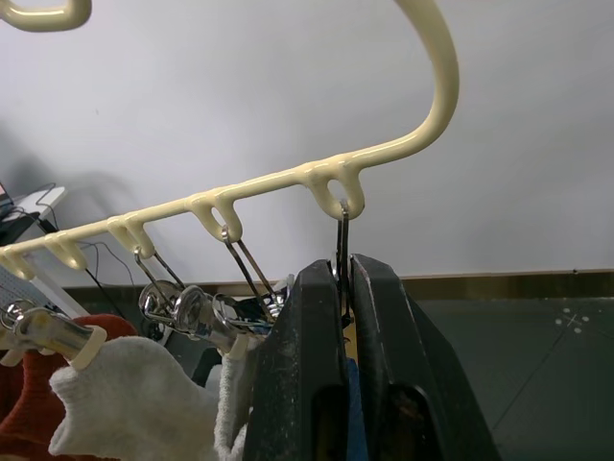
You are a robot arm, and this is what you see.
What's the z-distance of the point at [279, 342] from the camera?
7.0cm
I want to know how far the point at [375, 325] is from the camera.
7.0cm
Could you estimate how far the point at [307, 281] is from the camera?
8.4cm
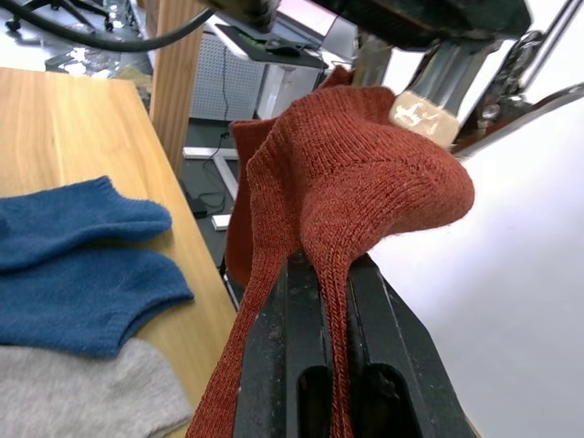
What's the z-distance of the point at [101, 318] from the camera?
22.1cm
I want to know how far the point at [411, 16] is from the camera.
9.7cm
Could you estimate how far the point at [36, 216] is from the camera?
27.6cm
